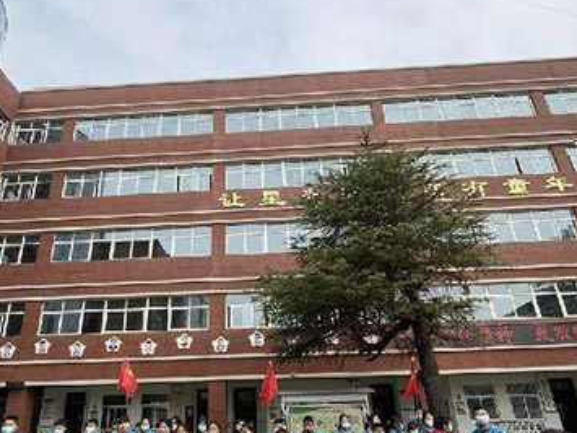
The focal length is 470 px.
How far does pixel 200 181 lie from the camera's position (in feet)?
71.8

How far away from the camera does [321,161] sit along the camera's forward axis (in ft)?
73.3

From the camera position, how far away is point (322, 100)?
2382cm

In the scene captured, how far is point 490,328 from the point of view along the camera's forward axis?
1867 centimetres

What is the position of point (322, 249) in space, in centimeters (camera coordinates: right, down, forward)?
(96, 100, 1368)

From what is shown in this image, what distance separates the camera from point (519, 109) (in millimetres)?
23934

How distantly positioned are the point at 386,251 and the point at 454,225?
2.13 m

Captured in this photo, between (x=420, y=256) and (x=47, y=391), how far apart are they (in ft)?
51.9

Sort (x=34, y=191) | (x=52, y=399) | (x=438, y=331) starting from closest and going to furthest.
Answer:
1. (x=438, y=331)
2. (x=52, y=399)
3. (x=34, y=191)

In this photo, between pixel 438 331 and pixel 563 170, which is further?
pixel 563 170

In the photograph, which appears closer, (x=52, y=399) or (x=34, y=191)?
(x=52, y=399)

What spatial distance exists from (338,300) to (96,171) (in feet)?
47.8

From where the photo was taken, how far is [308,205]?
15.2 metres

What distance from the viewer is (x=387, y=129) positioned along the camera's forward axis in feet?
75.6

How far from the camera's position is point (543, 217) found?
21363 mm

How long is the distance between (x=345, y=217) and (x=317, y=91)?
1142 cm

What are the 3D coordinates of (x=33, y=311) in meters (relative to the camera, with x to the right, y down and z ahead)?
(-10.79, 4.00, 18.50)

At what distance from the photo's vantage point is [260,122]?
23.6 m

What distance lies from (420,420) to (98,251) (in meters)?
15.8

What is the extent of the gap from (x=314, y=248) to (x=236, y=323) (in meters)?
6.16

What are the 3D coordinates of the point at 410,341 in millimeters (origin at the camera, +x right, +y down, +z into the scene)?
(4050, 4209, 15699)

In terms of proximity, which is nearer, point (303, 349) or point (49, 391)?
point (303, 349)

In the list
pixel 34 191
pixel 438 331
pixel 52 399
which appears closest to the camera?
pixel 438 331
